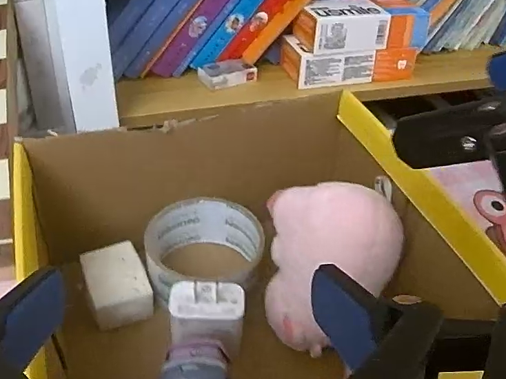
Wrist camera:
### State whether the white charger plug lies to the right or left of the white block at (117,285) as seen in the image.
right

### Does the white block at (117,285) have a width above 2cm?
Yes.

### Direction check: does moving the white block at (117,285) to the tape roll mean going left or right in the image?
right

